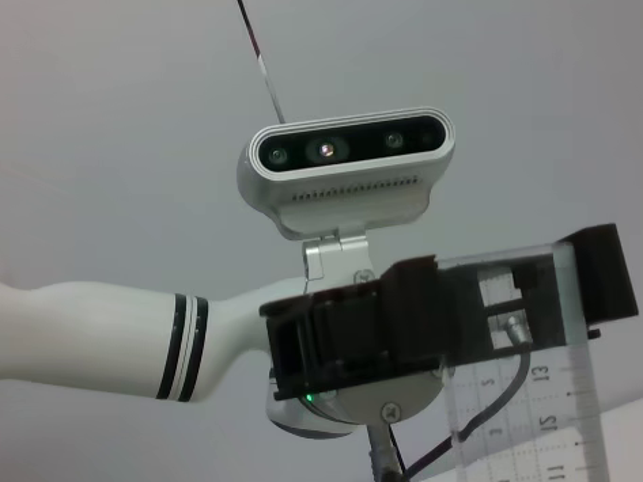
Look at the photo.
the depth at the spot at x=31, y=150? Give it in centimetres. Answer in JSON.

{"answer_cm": 78.9}

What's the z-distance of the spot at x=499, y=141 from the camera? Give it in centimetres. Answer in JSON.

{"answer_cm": 81.5}

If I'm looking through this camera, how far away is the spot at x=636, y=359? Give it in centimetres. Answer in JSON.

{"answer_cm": 83.4}

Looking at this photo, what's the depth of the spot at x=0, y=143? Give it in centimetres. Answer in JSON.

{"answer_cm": 78.7}

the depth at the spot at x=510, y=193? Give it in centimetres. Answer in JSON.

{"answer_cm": 81.9}

